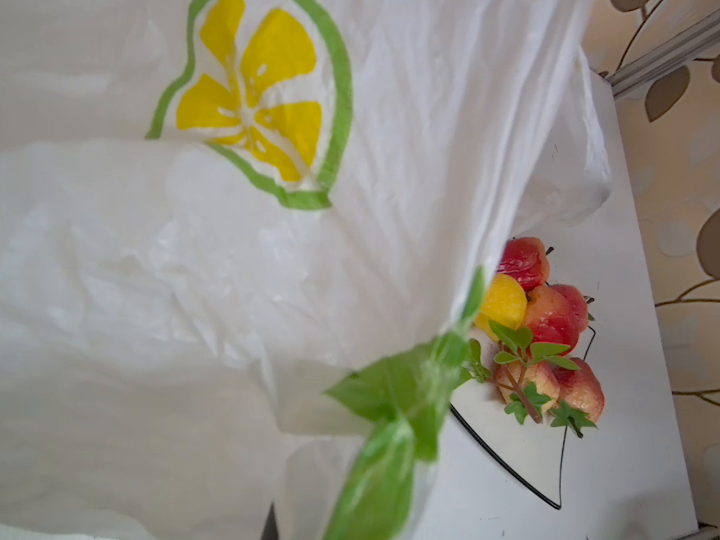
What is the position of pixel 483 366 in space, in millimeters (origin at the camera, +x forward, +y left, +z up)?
(399, -117, -90)

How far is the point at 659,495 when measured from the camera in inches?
22.66

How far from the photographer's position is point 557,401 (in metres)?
0.430

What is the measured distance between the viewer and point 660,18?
757 mm

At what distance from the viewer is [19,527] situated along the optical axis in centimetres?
17.0

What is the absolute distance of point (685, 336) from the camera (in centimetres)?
73.3

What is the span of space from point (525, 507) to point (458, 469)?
0.326ft

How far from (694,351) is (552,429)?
42.0 centimetres

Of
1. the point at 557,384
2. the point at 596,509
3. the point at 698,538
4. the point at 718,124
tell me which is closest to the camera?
the point at 557,384

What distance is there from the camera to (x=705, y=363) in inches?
27.86

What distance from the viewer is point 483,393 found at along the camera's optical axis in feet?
1.319

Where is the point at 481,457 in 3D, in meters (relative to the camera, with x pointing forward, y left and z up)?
(0.387, -0.114, -0.170)

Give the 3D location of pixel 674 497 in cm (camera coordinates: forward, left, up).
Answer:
(60.0, -43.1, -30.0)

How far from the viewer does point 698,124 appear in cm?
78.1

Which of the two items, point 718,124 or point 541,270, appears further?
point 718,124

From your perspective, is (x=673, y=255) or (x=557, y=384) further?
(x=673, y=255)

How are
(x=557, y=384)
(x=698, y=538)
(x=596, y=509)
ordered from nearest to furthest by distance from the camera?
(x=557, y=384) < (x=596, y=509) < (x=698, y=538)

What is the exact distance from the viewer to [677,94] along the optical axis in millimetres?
814

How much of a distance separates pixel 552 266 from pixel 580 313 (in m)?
0.118

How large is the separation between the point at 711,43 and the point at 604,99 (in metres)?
0.160

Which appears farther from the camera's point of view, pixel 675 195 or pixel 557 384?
pixel 675 195

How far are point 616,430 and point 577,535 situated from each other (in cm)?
15.7

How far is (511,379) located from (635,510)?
1.073 feet
